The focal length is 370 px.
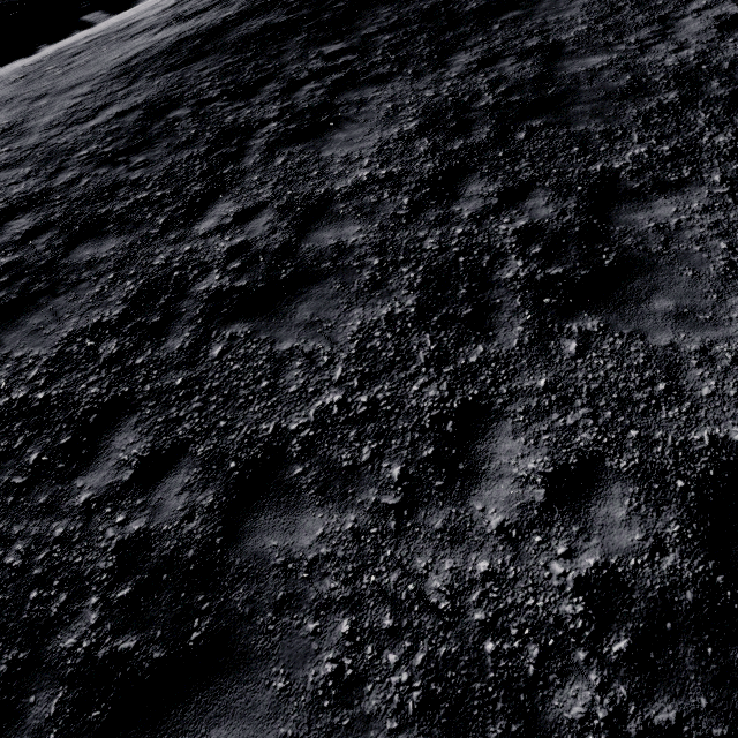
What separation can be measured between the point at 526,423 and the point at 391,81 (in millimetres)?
7601

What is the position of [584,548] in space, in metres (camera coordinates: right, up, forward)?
(1.78, -1.48, 3.05)

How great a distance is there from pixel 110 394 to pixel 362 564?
367 cm

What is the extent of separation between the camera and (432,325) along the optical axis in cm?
439

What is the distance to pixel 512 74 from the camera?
22.9 feet

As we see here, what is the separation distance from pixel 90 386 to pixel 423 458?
4.23m

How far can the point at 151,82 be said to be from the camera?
9.52 metres

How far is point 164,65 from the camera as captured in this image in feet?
32.8

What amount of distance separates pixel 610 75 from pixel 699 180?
9.96 feet

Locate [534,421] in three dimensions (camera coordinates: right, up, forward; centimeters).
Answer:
(164, -52, 365)

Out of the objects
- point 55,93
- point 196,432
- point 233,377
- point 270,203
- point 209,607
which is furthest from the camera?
point 55,93

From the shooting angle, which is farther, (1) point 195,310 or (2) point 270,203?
(2) point 270,203

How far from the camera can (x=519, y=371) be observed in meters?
3.94

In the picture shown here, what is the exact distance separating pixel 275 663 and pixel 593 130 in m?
8.04

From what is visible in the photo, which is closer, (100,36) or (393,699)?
(393,699)

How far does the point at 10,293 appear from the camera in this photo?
590 cm

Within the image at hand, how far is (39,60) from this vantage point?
13648 mm

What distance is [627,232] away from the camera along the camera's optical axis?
4.71m

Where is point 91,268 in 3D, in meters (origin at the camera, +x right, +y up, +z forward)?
(-4.45, 1.62, 5.93)

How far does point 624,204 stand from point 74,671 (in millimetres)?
7868

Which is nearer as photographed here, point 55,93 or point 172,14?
point 55,93

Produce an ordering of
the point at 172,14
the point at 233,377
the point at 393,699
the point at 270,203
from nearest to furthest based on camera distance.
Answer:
the point at 393,699, the point at 233,377, the point at 270,203, the point at 172,14

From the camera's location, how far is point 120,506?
3.80 meters
